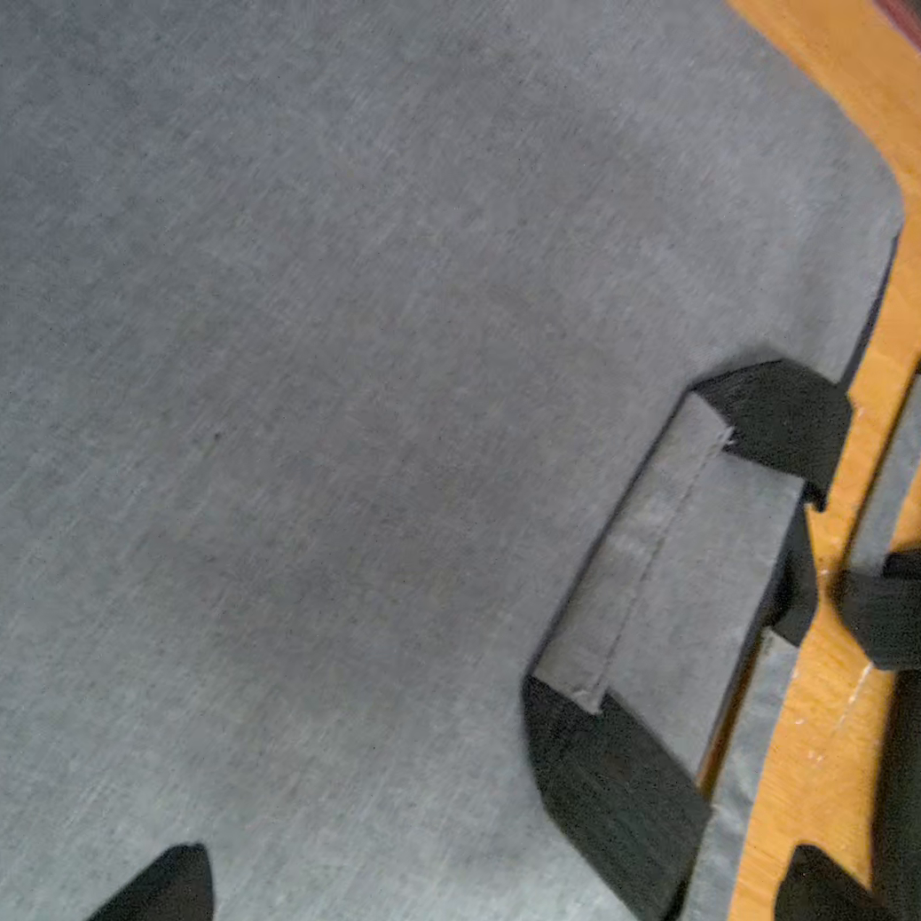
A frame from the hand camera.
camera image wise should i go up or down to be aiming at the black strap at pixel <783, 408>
up
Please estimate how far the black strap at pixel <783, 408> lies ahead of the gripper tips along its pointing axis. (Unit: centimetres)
12.4 centimetres
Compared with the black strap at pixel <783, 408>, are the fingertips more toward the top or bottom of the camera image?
bottom
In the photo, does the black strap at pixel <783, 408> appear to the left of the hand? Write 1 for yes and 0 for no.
0
